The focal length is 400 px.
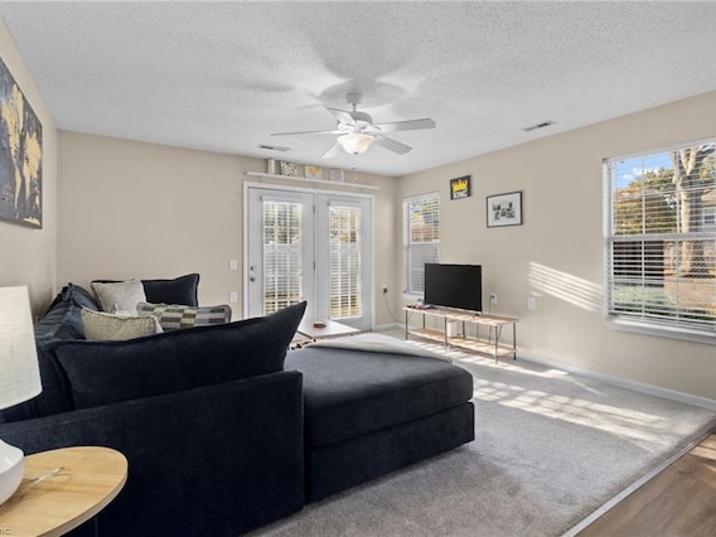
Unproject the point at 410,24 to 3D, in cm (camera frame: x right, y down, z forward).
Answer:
(30, -137, 226)

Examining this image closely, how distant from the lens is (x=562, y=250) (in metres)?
4.19

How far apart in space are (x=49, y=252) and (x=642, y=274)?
5.37 metres

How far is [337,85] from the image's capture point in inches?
119

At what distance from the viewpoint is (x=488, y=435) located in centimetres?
270

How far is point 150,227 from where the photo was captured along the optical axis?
464 centimetres

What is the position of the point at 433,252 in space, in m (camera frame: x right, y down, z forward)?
(1.13, -0.24, 6.01)

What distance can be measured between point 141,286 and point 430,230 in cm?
387

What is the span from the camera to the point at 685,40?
239 cm

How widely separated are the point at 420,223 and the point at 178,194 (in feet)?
11.2

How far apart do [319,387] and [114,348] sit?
3.21 feet

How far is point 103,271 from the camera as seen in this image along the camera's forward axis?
4402 millimetres

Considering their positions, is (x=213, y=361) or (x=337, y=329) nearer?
(x=213, y=361)

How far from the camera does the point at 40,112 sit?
10.8 feet

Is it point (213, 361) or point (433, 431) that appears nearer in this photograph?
point (213, 361)

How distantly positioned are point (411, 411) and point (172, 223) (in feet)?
12.4

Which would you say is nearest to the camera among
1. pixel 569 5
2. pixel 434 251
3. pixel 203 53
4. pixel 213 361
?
pixel 213 361

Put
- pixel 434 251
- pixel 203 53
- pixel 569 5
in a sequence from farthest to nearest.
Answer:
pixel 434 251, pixel 203 53, pixel 569 5

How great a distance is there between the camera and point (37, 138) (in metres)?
2.97

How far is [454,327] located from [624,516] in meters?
3.55

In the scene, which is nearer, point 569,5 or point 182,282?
point 569,5

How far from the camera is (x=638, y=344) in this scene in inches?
140

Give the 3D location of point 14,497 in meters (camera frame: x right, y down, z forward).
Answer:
(-0.91, 0.61, 1.09)
